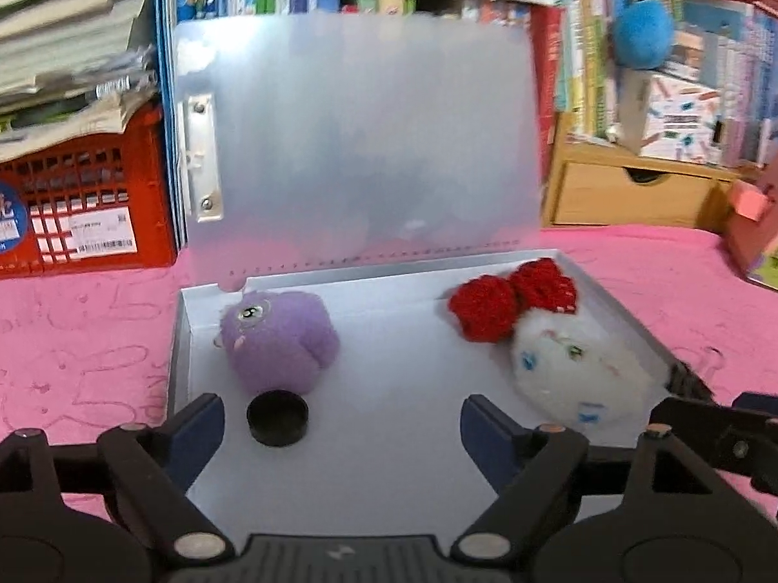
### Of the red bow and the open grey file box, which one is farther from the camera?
The red bow.

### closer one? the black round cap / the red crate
The black round cap.

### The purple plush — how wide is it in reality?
2.9 inches.

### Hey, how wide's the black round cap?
1.3 inches.

